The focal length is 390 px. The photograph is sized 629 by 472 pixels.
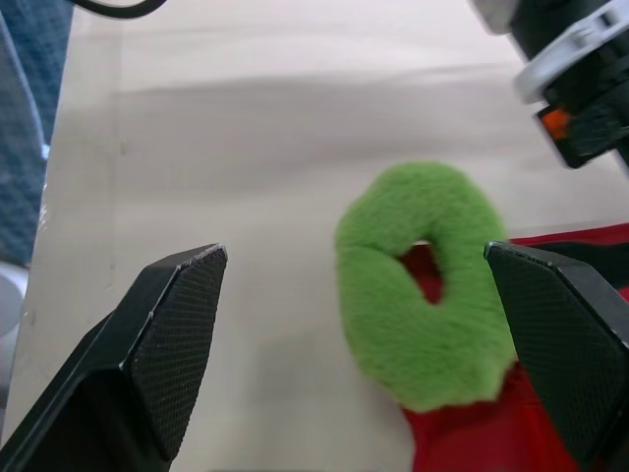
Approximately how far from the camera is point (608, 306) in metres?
0.064

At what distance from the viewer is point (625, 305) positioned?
65mm

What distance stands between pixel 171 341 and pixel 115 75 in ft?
0.705

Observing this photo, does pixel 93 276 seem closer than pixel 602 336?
No

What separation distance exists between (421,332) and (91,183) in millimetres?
162

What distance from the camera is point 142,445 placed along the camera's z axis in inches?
2.40

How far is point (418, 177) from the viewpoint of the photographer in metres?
0.134

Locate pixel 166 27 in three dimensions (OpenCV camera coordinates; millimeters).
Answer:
(-99, -138, 254)

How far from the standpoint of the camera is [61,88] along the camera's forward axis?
21.6 cm

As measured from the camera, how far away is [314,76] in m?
0.239

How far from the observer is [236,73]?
0.234 m

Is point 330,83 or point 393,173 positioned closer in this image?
point 393,173

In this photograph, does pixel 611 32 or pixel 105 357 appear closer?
pixel 105 357

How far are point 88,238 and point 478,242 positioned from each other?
6.16 inches

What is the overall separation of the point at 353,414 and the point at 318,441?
0.014m

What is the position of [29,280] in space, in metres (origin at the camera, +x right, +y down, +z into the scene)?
(-0.114, 0.019, 0.151)

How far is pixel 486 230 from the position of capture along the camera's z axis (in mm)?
129

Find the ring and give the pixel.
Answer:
[394,324]
